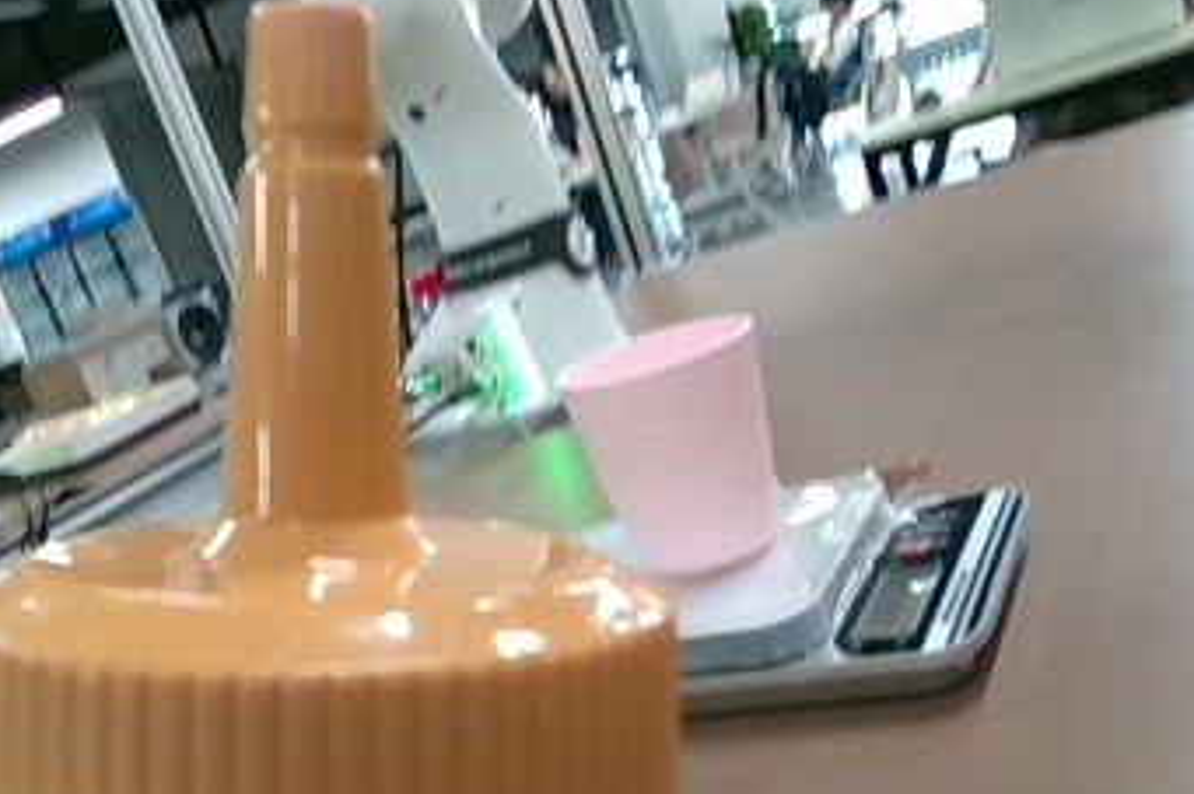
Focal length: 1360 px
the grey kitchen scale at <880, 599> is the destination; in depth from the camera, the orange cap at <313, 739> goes farther
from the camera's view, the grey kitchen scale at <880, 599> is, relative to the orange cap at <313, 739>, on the right.
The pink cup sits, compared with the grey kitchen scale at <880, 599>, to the left in the photo.
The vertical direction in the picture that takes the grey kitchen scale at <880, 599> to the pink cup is up.
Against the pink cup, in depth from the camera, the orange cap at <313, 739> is closer.
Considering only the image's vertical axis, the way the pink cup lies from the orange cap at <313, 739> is up.
